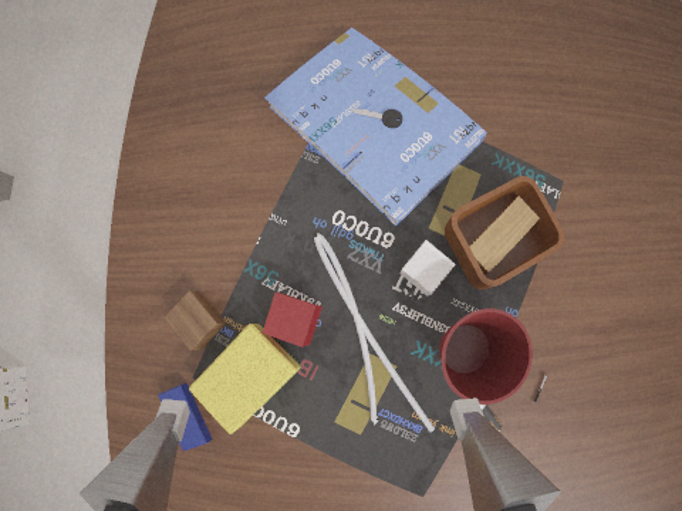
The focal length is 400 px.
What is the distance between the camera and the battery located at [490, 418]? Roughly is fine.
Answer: 14 inches
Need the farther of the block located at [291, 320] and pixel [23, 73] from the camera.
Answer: Pixel [23, 73]
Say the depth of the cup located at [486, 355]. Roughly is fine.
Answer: 15 inches
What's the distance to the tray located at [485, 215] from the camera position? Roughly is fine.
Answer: 16 inches
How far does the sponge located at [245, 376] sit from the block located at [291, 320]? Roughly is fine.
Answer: 3 inches
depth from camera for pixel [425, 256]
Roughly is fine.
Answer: 15 inches
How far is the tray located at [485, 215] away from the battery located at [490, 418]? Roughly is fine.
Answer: 8 inches
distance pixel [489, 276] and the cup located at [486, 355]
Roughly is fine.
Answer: 3 inches
